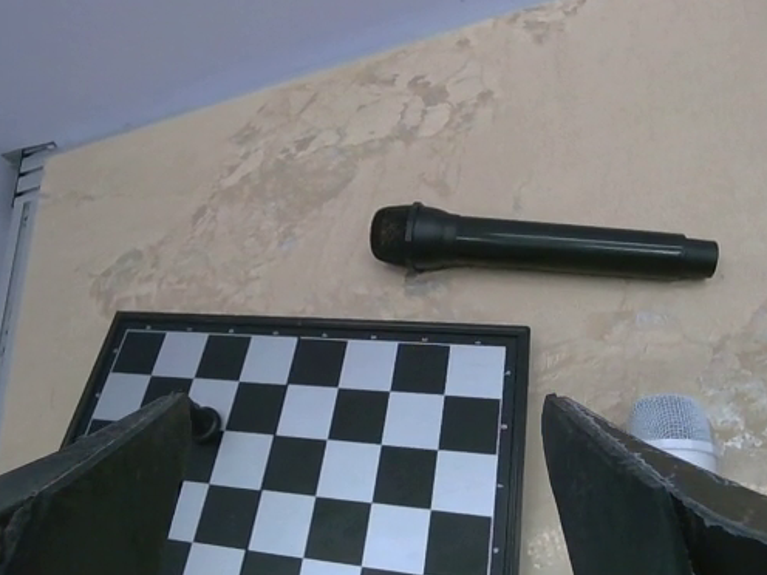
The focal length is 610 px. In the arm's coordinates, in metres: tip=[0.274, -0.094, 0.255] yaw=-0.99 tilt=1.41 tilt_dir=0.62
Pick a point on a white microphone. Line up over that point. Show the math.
White microphone: pixel (664, 419)
Where the gripper would land: (464, 562)
Gap right in the picture ≈ 0.114 m
Gap up in the picture ≈ 0.063 m
Picture right, in the arm's axes = (cos(yaw), sin(yaw)) = (cos(-0.99), sin(-0.99)) = (0.549, -0.836)
Picture up, in the arm's axes = (-sin(yaw), cos(yaw)) = (0.836, 0.549)
Move = gap right * picture right + gap up * picture up = 0.114 * (0.549, -0.836) + 0.063 * (0.836, 0.549) = (0.115, -0.061) m
Target = tip + move = (0.274, -0.094) + (0.115, -0.061) = (0.389, -0.155) m
Length of the move = sqrt(0.115^2 + (-0.061)^2) = 0.130 m
Lined up already (within 0.02 m)? 0.130 >= 0.02, so no
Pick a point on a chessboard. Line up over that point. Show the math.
Chessboard: pixel (345, 530)
Where the gripper would land: (464, 562)
Gap right in the picture ≈ -0.068 m
Gap up in the picture ≈ 0.019 m
Picture right, in the arm's axes = (cos(yaw), sin(yaw)) = (cos(-0.99), sin(-0.99)) = (0.549, -0.836)
Picture up, in the arm's axes = (-sin(yaw), cos(yaw)) = (0.836, 0.549)
Move = gap right * picture right + gap up * picture up = -0.068 * (0.549, -0.836) + 0.019 * (0.836, 0.549) = (-0.021, 0.067) m
Target = tip + move = (0.274, -0.094) + (-0.021, 0.067) = (0.253, -0.027) m
Length of the move = sqrt((-0.021)^2 + 0.067^2) = 0.070 m
Lined up already (within 0.02 m)? 0.070 >= 0.02, so no
